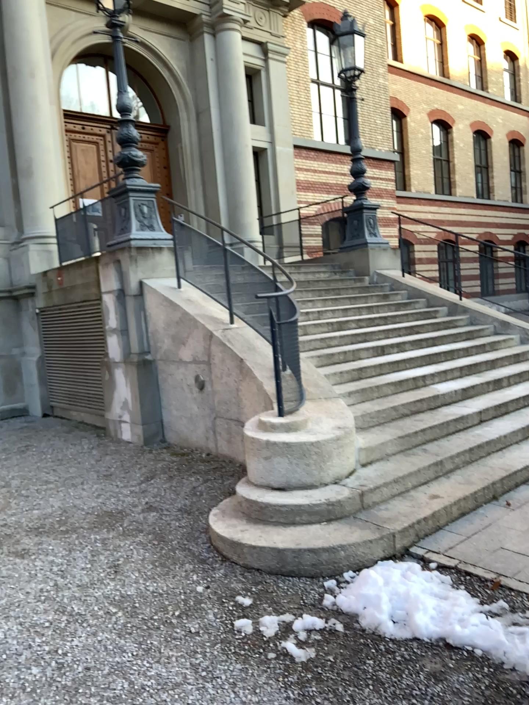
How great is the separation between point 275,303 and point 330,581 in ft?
6.27

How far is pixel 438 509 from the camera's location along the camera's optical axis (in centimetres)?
388

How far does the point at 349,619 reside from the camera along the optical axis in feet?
9.47

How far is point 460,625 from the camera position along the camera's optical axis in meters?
2.74

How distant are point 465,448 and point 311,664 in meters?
2.61

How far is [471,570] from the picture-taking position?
326 centimetres

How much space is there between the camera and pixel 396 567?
3285 mm

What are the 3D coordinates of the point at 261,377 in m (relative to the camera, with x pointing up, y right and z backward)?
(-0.27, -0.01, -4.93)

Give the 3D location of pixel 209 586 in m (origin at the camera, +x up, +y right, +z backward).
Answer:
(-1.36, -0.30, -3.30)

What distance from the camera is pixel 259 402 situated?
4.93 meters

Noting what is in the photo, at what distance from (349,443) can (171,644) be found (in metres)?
1.98

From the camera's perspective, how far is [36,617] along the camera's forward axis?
121 inches

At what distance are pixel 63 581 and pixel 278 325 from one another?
7.03 feet

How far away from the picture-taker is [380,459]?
14.3 feet

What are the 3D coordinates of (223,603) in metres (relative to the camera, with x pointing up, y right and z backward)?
(-1.37, -0.21, -3.12)

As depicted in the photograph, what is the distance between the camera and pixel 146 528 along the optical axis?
412cm

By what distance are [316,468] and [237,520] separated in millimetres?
646
